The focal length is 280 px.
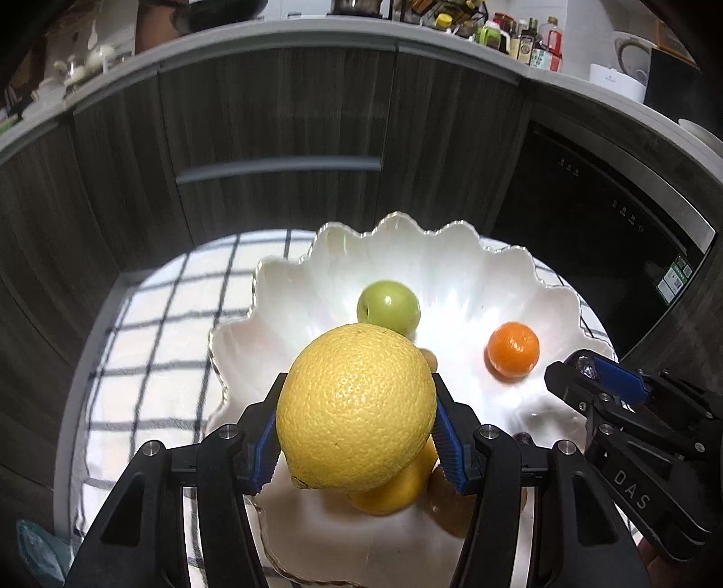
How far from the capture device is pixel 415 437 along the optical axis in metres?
0.077

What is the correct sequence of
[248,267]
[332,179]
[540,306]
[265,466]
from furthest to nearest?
[332,179]
[248,267]
[540,306]
[265,466]

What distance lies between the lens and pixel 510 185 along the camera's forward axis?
702 millimetres

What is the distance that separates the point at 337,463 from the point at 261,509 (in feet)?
0.216

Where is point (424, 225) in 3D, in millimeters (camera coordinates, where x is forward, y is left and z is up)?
(855, -216, 264)

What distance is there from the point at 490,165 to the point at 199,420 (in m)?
0.897

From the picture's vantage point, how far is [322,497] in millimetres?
138

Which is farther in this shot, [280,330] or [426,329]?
[426,329]

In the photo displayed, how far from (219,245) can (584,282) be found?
2.324 feet

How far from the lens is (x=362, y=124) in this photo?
0.593 m

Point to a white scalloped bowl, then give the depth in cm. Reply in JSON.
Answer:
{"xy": [316, 281], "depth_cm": 21.4}

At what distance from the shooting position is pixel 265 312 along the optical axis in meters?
0.180

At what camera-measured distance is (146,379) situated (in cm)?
18.2

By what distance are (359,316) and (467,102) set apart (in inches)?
27.82

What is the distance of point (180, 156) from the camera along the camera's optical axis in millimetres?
561

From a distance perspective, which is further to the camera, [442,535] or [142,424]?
[142,424]

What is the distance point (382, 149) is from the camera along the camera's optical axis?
2.140ft

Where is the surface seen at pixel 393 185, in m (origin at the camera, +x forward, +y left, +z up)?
(0.736, -0.101, 0.349)

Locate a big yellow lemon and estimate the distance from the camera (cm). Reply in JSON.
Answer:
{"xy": [356, 407], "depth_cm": 7.3}
